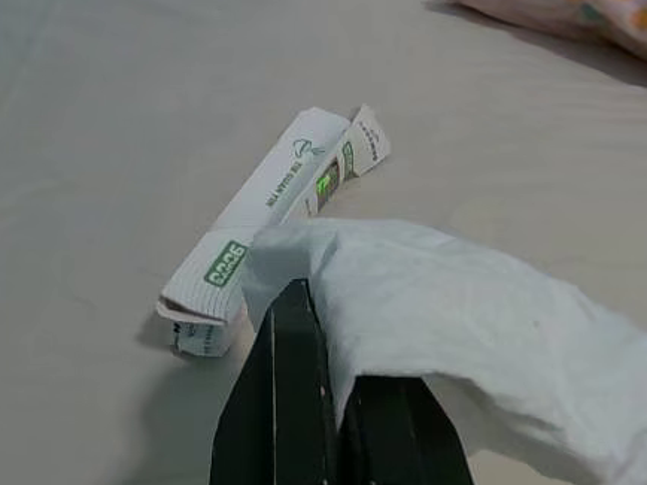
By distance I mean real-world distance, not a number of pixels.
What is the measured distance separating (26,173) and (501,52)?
0.323m

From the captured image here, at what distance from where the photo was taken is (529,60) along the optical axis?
418 millimetres

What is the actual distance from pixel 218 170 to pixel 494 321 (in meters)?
0.259

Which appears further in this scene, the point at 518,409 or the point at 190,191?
the point at 190,191

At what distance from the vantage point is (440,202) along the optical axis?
309 millimetres

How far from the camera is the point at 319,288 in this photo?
0.304 feet

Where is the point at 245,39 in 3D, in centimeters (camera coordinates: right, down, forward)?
(-6.0, -15.4, 45.0)

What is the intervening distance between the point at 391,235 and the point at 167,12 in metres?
0.447

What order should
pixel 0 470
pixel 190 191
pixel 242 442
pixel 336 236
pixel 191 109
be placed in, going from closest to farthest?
pixel 242 442 < pixel 336 236 < pixel 0 470 < pixel 190 191 < pixel 191 109

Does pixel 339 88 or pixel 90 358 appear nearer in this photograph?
pixel 90 358

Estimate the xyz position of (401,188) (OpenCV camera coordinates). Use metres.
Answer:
(0.040, -0.028, 0.317)

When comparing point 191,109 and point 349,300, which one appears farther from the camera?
point 191,109

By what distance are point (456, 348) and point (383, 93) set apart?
327 mm

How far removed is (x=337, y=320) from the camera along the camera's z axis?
0.081m

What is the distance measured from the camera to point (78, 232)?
0.295 meters

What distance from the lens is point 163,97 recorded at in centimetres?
38.8

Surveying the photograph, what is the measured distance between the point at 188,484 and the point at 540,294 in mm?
157

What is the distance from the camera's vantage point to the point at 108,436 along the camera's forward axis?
220 mm

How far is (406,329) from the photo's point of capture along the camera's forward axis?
0.264 ft

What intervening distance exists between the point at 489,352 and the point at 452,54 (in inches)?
14.97

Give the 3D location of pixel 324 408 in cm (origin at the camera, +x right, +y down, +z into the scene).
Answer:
(0.0, 1.9, 7.0)

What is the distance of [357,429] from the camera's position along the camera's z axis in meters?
0.069

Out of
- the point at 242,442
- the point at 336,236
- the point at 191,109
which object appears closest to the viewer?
the point at 242,442
